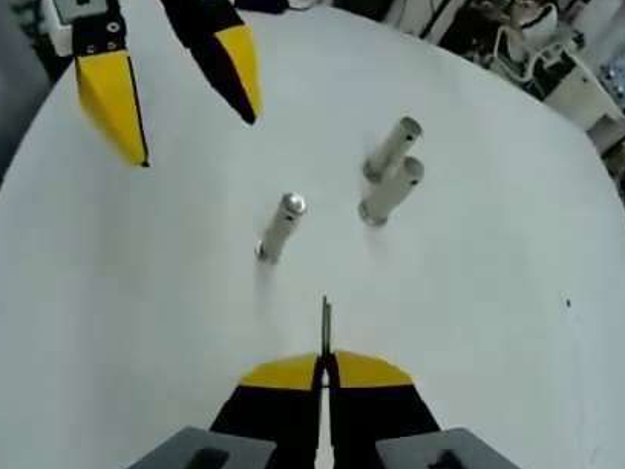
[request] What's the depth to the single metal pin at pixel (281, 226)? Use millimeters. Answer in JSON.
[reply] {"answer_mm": 177}
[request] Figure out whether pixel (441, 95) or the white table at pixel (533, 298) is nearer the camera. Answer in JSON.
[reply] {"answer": "white table at pixel (533, 298)"}
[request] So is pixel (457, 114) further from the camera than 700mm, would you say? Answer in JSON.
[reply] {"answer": false}
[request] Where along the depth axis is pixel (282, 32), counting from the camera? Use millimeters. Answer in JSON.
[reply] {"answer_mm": 357}
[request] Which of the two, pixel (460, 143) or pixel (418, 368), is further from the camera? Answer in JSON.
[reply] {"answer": "pixel (460, 143)"}
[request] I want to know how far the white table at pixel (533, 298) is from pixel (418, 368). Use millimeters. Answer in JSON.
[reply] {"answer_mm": 182}
